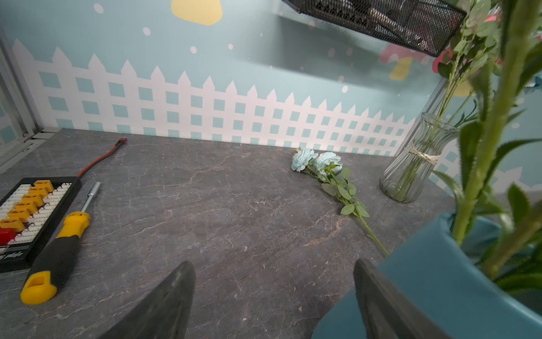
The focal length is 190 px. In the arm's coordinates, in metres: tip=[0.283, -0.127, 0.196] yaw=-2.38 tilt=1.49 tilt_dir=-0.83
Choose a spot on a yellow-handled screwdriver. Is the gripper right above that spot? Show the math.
Yellow-handled screwdriver: pixel (53, 265)
Where the gripper would land: below the picture
Error right in the picture ≈ -0.215 m
Error up in the picture ≈ 0.071 m
Picture right, in the arm's axes = (cos(yaw), sin(yaw)) = (cos(-2.38), sin(-2.38)) = (-0.724, -0.690)
Picture up, in the arm's axes = (-sin(yaw), cos(yaw)) = (0.690, -0.724)
Move = error right × picture right + error up × picture up = -0.215 × (-0.724, -0.690) + 0.071 × (0.690, -0.724) = (0.205, 0.097) m
Goal = tip + move = (0.283, -0.127) + (0.205, 0.097) = (0.488, -0.030) m
Length of the move = √(0.205² + 0.097²) = 0.227 m
Lined up (within 0.02 m)? 0.227 ≥ 0.02, so no
